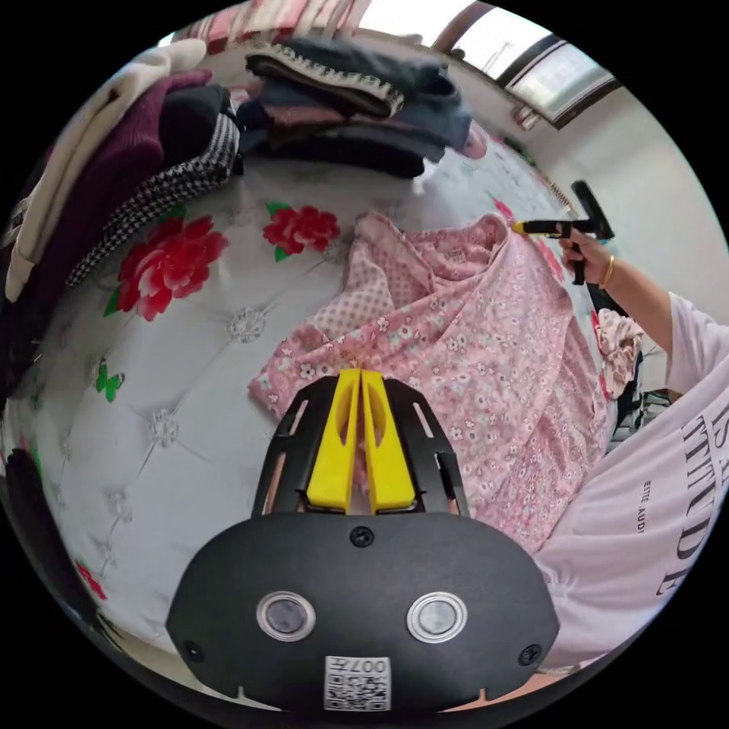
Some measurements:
Question: Say the depth of the surface at (x=238, y=313). [cm]
Answer: Around 17 centimeters.

Question: Is the surface at (x=282, y=290) nearer to the camera than the surface at (x=227, y=481), or the other way round?
Answer: The surface at (x=227, y=481) is nearer the lens.

Question: Which of the surface at (x=413, y=343) and the surface at (x=542, y=343) is at the front, depth-wise?
Answer: The surface at (x=413, y=343), by the look of it.

Question: The surface at (x=356, y=276) from the surface at (x=282, y=290), distance in cm?
Answer: approx 7 centimeters

